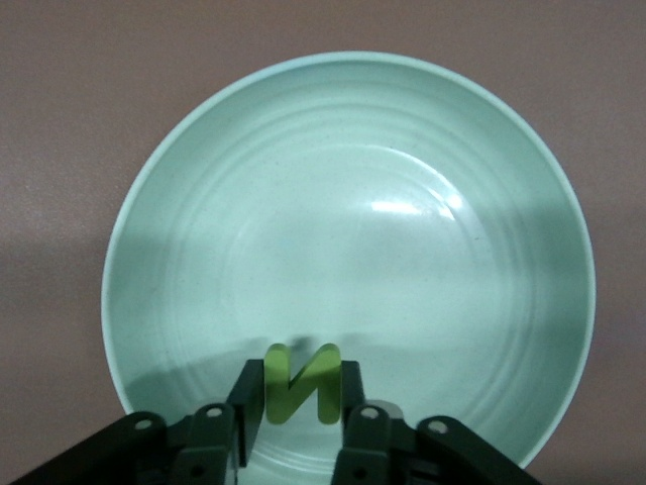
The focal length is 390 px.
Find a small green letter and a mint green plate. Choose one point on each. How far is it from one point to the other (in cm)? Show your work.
Small green letter: pixel (319, 374), depth ≈ 14.9 cm
Mint green plate: pixel (357, 201), depth ≈ 17.0 cm
Difference in the image plane ≈ 7.0 cm
Depth difference = 17.0 - 14.9 = 2.1 cm
Straight-line distance = √(difference in the image plane² + depth difference²) = √(7.0² + 2.1²) = 7.3 cm
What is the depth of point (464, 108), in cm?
15.4
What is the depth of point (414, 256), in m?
0.174
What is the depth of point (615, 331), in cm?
19.1
